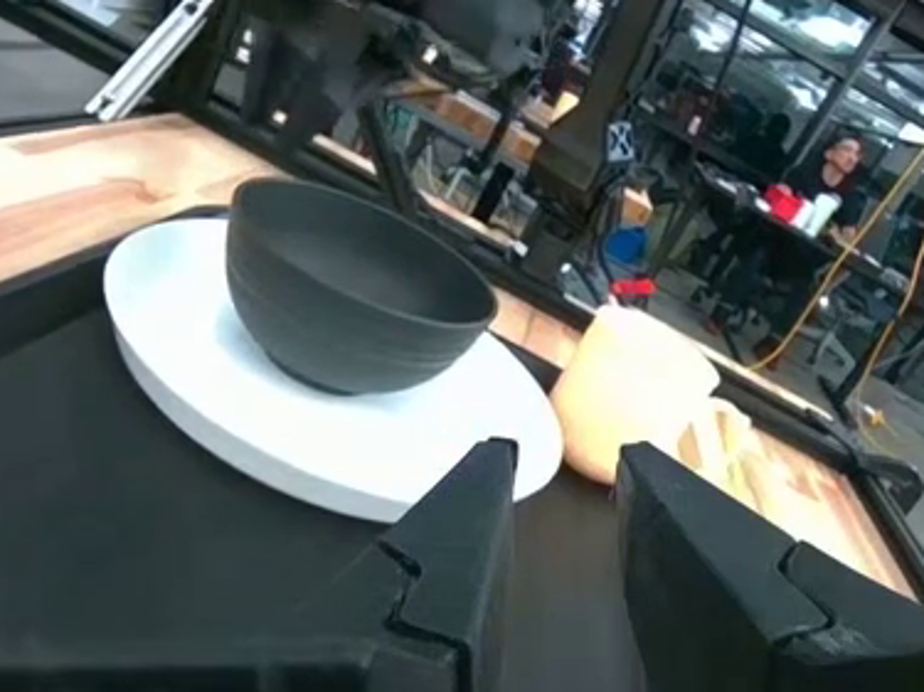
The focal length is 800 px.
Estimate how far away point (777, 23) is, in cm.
439.7
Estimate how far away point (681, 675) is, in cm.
8.0
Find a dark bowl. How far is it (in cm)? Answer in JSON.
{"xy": [331, 301], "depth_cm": 36.9}
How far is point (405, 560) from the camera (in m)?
0.07
